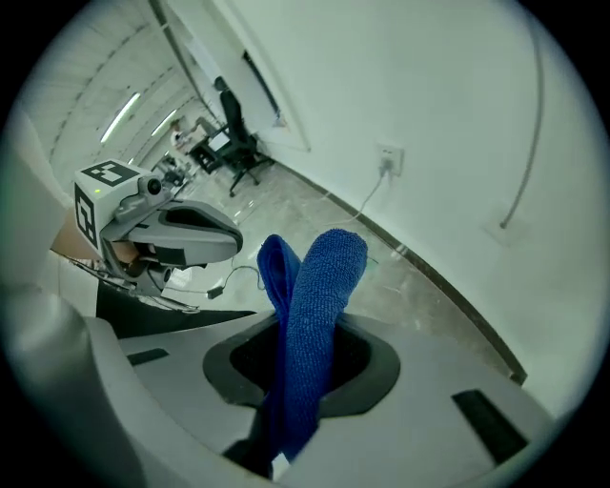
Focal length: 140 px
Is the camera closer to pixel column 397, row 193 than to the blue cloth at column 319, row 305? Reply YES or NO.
NO
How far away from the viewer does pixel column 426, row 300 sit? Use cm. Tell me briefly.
In this image, the depth of pixel column 426, row 300 is roughly 44.5 cm.
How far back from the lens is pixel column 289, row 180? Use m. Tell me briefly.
In camera coordinates, pixel column 289, row 180 has a depth of 1.273 m.
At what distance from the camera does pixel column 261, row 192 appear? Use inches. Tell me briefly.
Relative to the camera, pixel column 261, row 192 sits at a depth of 54.3 in.
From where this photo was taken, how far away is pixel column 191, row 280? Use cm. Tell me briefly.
Pixel column 191, row 280 lies at roughly 114.7 cm from the camera.
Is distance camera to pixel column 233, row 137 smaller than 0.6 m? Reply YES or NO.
NO
